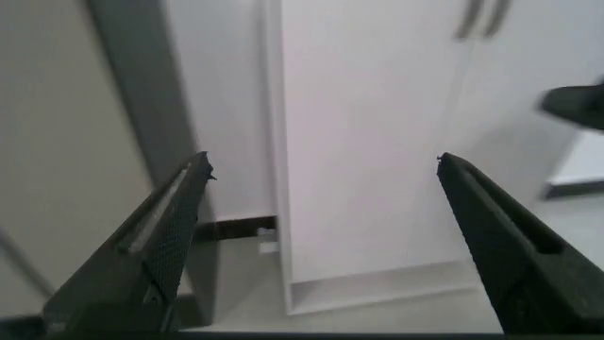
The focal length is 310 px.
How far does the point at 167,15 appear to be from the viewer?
59.9 cm

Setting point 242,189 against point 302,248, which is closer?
point 302,248

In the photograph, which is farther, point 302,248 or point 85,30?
point 302,248

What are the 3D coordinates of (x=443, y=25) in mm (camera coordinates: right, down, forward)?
(182, -193, 395)

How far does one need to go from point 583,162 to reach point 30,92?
4.704 feet

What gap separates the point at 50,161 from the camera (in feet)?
1.40

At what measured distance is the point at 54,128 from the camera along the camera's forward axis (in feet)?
1.31

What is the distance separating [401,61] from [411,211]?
30.1cm

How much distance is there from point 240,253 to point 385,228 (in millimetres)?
493

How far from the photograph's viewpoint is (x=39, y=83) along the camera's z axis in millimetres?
365

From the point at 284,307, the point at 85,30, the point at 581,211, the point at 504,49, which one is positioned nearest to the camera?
the point at 85,30

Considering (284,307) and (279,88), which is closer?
(279,88)

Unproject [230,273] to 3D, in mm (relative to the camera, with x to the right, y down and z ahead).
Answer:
(-205, 283, 879)

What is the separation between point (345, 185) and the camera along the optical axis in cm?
52.8

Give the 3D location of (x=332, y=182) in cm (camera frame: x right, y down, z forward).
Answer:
(5.1, 1.4, 51.9)

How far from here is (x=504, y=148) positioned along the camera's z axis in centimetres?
54.1

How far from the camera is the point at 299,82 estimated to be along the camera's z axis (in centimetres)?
40.6

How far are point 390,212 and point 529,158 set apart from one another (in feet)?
0.90

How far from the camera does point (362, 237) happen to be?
624mm

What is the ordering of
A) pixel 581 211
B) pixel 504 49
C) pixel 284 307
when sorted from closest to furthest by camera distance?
pixel 504 49 → pixel 284 307 → pixel 581 211

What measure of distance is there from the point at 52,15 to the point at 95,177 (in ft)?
0.71

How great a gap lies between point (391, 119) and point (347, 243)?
281 mm

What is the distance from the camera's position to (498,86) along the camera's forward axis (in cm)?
46.1
